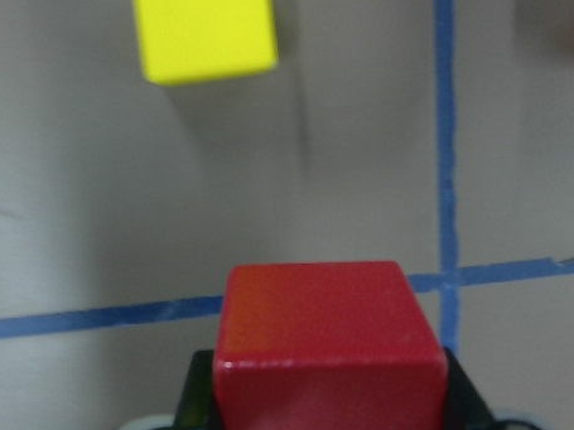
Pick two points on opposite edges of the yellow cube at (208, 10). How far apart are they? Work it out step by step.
True size ≈ 5.1 cm
Opposite edges: (135, 20), (270, 2)
Apparent size = √((270 - 135)² + (20 - 2)²) = 136 px
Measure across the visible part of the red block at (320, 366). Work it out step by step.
True size ≈ 5.0 cm
Opposite edges: (215, 366), (445, 366)
Apparent size = 445 - 215 = 230 px
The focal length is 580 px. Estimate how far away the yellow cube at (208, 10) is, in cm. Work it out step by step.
Distance from the camera = focal length × true size / apparent size = 580 × 5.1 / 136 = 21.8 cm
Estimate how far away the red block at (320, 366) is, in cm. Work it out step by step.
Distance from the camera = focal length × true size / apparent size = 580 × 5.0 / 230 = 12.6 cm
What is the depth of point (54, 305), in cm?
27.6
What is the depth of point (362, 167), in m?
0.283
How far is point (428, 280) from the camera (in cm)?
29.2
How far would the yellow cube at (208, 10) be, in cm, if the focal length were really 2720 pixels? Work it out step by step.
Distance from the camera = focal length × true size / apparent size = 2720 × 5.1 / 136 = 102.0 cm
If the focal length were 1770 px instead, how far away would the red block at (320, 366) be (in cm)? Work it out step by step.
Distance from the camera = focal length × true size / apparent size = 1770 × 5.0 / 230 = 38.5 cm
